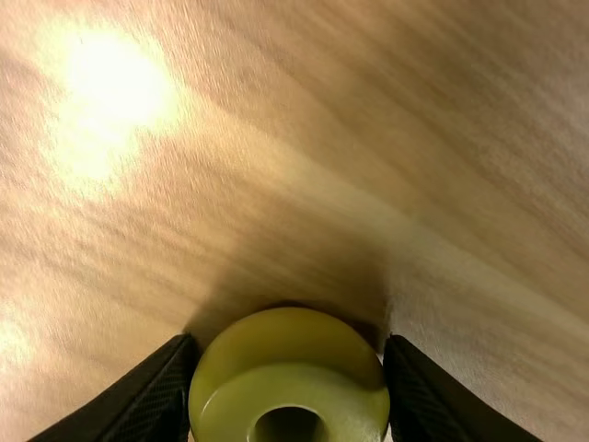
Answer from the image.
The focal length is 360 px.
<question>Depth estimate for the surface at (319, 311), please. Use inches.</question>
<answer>3.5 in</answer>
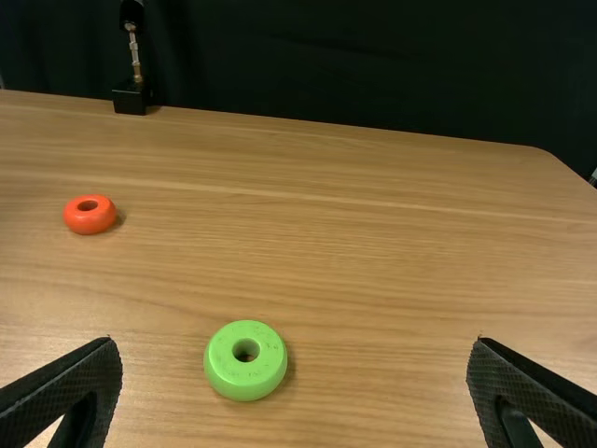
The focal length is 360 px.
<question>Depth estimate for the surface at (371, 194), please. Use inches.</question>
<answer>17.3 in</answer>
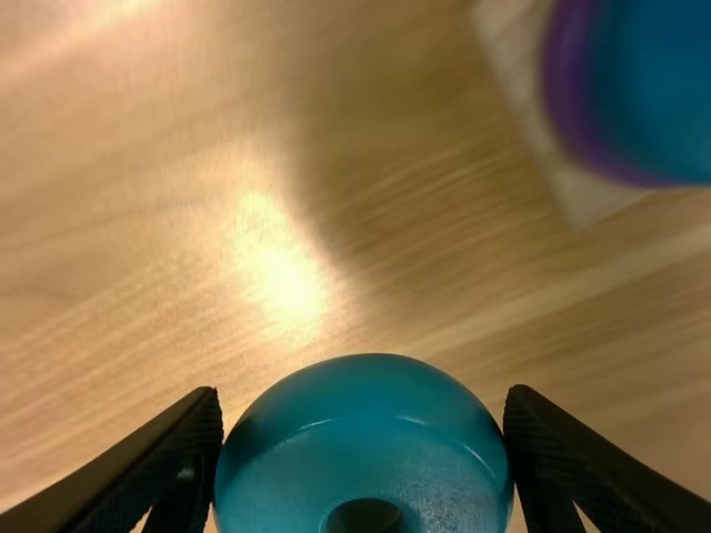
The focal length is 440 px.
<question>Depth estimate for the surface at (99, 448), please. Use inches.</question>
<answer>8.3 in</answer>
